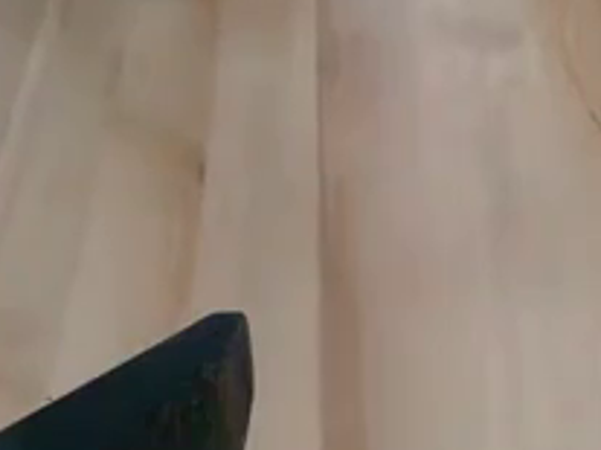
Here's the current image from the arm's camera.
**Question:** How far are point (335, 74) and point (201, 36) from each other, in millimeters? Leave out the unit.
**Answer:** 76

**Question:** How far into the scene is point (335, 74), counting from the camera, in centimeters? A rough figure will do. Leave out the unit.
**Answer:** 40

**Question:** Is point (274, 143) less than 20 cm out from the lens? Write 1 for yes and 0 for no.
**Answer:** 0

